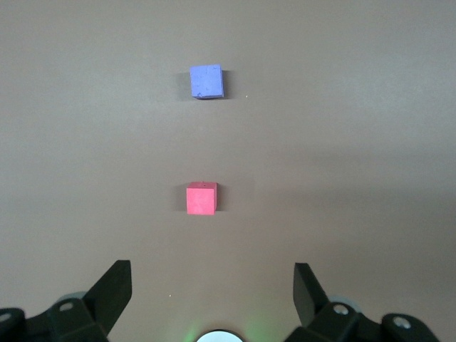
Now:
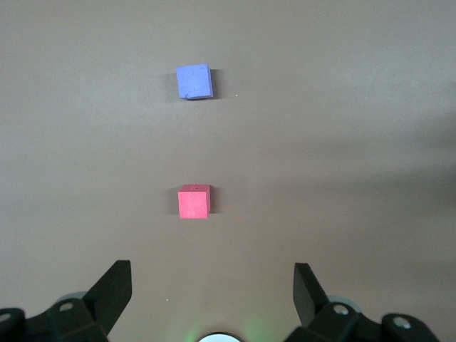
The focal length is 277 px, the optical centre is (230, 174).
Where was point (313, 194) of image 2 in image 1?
[318, 195]
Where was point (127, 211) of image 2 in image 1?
[134, 207]
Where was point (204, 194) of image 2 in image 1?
[211, 191]
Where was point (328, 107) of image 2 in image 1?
[335, 110]
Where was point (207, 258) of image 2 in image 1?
[211, 256]
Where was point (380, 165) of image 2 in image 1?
[383, 169]
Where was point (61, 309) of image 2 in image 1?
on the gripper
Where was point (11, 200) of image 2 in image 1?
[19, 192]
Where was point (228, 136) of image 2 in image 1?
[237, 135]
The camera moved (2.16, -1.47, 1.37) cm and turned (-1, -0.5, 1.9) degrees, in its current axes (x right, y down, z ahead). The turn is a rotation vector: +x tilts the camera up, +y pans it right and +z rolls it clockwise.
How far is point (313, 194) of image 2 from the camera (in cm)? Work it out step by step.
Same point in image 1: (318, 195)
Lens distortion: small
With the camera's turn undone = (318, 195) rotated by (1, 0.5, -1.9) degrees = (321, 187)
Disparity in x = 321 − 313 = 8 px, too small to triangulate
Estimated depth ≈ 62.8 cm
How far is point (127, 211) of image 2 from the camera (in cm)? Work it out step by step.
Same point in image 1: (134, 207)
Lens distortion: small
With the camera's turn undone = (134, 207) rotated by (1, 0.5, -1.9) degrees = (138, 205)
Disparity in x = 138 − 127 = 11 px
Pixels from centre = 138 − 230 = -92 px
Depth = (focal length × move right − pixels from centre × move ahead) / disparity = (277 × 2.16 − (-92) × 1.37) / 11 = (598.32 − (-126.04)) / 11 = 724.36 / 11 = 65.9 cm
